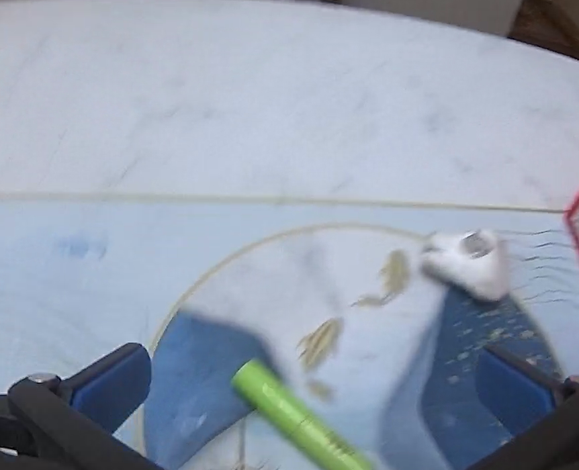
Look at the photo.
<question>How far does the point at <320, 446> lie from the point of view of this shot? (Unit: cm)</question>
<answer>21.9 cm</answer>
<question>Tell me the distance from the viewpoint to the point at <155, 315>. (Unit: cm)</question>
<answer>26.8 cm</answer>
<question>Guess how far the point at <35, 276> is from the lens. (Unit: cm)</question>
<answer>27.1 cm</answer>
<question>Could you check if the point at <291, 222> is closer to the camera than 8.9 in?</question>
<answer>No</answer>
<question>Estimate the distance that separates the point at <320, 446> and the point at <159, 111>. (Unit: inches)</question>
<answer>10.9 in</answer>
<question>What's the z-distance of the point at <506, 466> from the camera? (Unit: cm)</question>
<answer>6.3 cm</answer>
